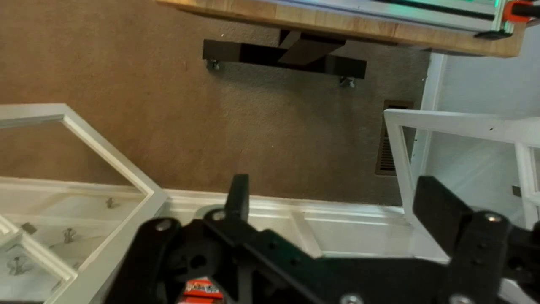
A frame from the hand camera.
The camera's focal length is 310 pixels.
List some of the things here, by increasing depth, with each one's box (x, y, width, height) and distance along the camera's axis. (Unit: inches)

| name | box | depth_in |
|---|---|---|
| wooden top desk | [157, 0, 368, 57] | 19.6 |
| white glass cabinet door | [0, 104, 167, 200] | 23.3 |
| white glass cabinet door | [384, 109, 156, 121] | 32.1 |
| brown floor vent | [375, 100, 39, 76] | 56.2 |

